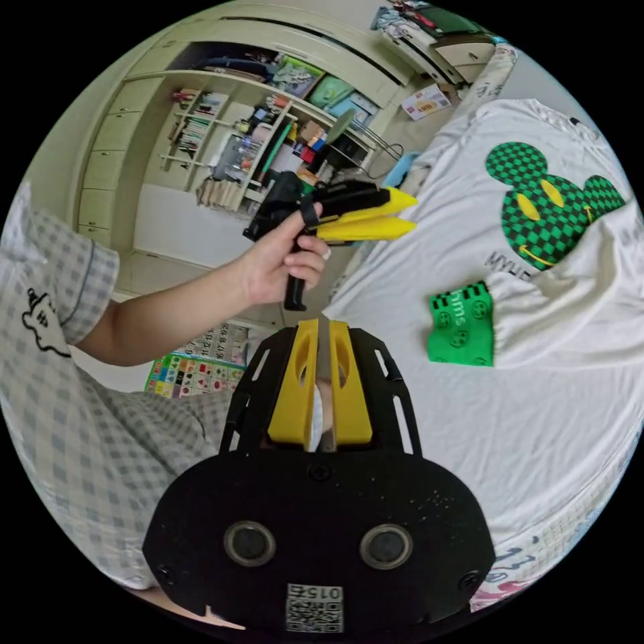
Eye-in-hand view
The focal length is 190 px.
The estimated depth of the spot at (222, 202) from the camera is 1.45 metres.
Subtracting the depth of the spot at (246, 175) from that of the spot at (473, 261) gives -1.14 metres.
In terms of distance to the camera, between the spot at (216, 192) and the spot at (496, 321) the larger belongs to the spot at (216, 192).
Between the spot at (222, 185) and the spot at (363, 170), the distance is 1.34 metres.
